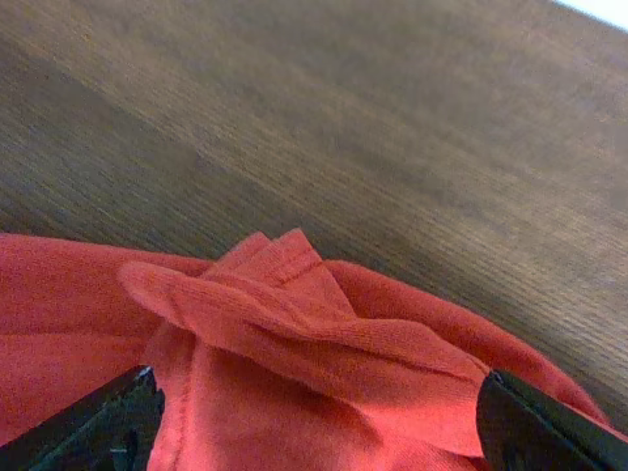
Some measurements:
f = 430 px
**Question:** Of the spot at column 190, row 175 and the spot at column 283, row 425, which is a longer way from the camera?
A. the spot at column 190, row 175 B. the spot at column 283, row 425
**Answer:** A.

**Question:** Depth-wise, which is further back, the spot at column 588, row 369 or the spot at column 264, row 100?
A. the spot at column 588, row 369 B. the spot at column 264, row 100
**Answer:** B.

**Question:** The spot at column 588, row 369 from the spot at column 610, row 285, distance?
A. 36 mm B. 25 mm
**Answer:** A.

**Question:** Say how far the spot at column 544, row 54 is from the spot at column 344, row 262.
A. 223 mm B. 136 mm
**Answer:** B.

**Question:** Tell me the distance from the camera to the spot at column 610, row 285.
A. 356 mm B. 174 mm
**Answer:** B.

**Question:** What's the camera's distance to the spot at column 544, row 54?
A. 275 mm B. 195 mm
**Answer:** B.

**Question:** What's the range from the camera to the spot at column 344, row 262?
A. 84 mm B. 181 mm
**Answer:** B.

